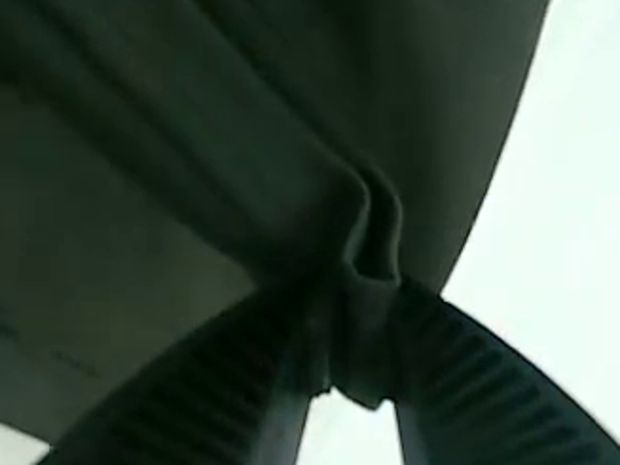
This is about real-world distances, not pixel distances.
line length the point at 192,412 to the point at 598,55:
12.6 cm
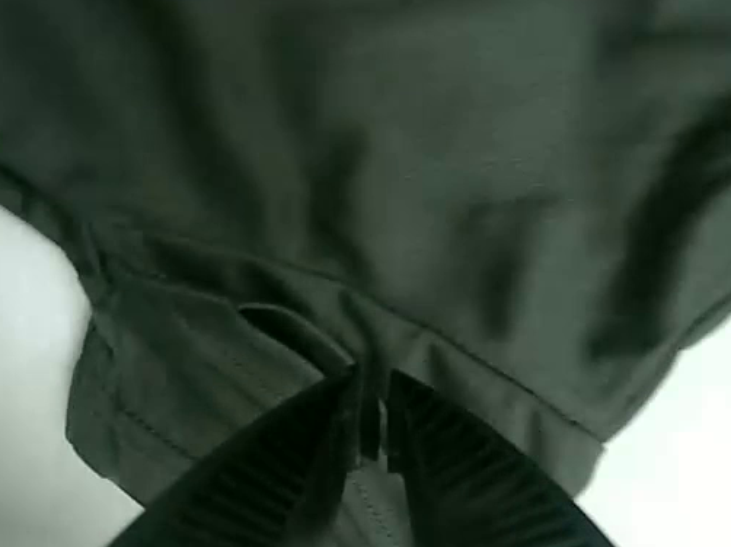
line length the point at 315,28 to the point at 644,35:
8.2 cm
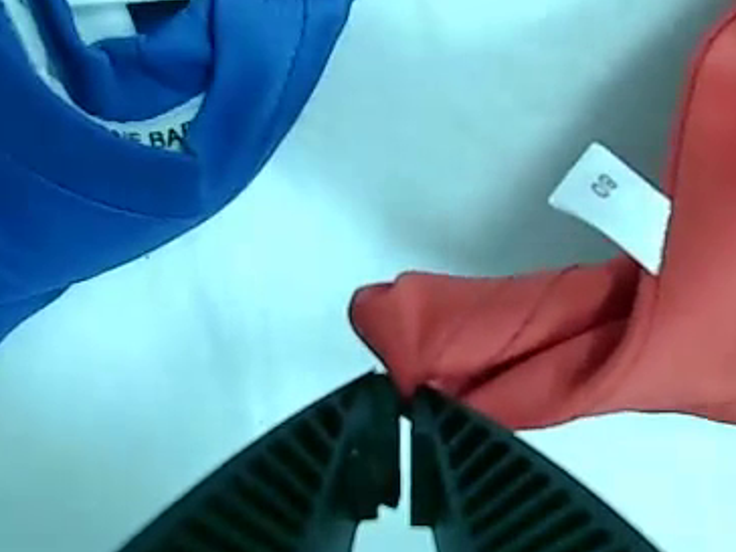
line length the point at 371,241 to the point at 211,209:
4.1 cm
